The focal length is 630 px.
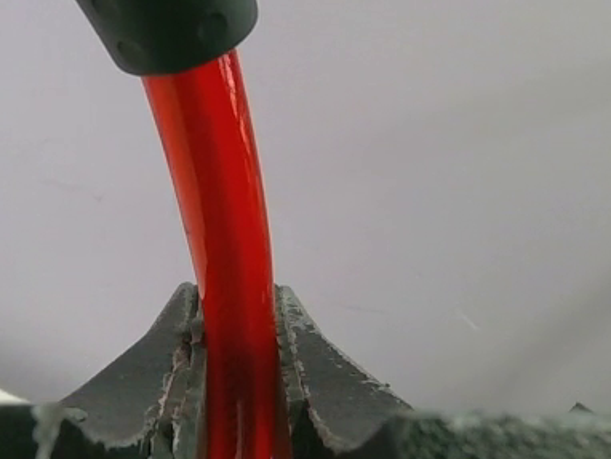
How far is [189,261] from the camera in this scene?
0.772 m

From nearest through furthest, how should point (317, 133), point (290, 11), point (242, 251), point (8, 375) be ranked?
1. point (242, 251)
2. point (290, 11)
3. point (317, 133)
4. point (8, 375)

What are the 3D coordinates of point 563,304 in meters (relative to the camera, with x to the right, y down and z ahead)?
(0.302, 0.088, 0.767)

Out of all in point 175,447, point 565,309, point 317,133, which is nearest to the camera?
point 175,447

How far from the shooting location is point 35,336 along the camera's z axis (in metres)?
0.810

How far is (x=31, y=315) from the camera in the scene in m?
0.800

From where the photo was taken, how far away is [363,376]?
0.298 ft

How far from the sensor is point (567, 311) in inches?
30.35

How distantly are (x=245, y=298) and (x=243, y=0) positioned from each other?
0.044 metres

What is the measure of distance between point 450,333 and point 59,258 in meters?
0.496

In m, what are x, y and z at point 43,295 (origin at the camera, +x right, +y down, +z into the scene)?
(-0.341, 0.086, 0.791)

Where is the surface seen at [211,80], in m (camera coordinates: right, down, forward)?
(-0.012, -0.018, 0.076)

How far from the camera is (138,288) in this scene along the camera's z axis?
785 mm

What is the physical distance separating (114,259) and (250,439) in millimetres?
705

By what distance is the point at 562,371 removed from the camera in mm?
800

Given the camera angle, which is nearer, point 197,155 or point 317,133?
point 197,155

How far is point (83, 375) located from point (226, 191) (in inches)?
32.34

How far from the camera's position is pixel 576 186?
28.21 inches

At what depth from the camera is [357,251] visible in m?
0.754

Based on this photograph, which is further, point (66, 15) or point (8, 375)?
point (8, 375)

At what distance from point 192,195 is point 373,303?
2.308 feet

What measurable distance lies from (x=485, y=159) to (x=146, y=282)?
430 millimetres
